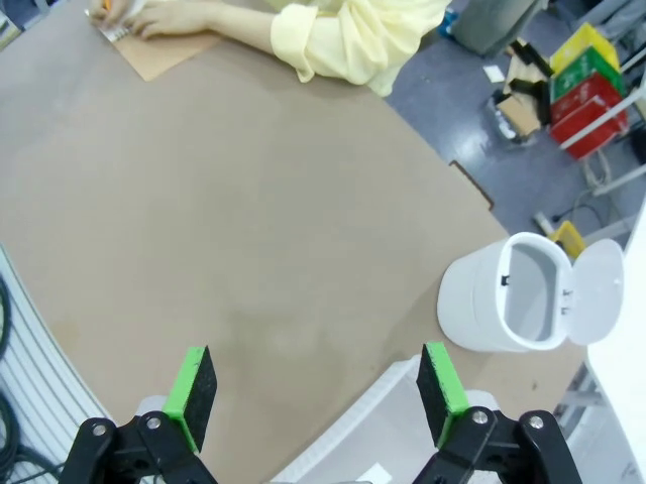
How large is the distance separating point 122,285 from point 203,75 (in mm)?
334

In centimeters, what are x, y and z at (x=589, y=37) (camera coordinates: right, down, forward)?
(174.3, -139.8, 162.4)

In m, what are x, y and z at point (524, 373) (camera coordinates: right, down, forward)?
(0.313, 0.189, 0.488)

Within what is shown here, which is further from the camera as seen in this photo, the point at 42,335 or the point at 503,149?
the point at 503,149

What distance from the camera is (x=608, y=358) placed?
53.5cm

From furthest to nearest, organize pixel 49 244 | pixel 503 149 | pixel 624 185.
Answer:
pixel 624 185 > pixel 503 149 > pixel 49 244

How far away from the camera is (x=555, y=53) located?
2.10 m

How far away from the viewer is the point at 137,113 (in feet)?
1.53

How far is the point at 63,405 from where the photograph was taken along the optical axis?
468mm

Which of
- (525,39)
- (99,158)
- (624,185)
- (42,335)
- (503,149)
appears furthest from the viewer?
(525,39)

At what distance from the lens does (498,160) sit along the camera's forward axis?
171.9cm

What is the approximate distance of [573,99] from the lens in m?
1.62

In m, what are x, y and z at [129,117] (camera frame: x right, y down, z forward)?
(-0.284, -0.198, 0.463)

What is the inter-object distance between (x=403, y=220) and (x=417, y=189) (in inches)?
2.24

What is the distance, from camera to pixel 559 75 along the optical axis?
6.038 ft

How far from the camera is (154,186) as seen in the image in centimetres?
44.9

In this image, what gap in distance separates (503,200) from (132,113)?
1.69 metres

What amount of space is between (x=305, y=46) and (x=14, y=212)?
490 millimetres

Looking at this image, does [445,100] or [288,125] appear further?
[445,100]

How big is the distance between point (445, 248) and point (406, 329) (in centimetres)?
13.2

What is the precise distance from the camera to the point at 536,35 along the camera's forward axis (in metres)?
2.14

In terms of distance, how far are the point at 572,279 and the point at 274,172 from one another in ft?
1.35

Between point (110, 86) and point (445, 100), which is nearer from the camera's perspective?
point (110, 86)
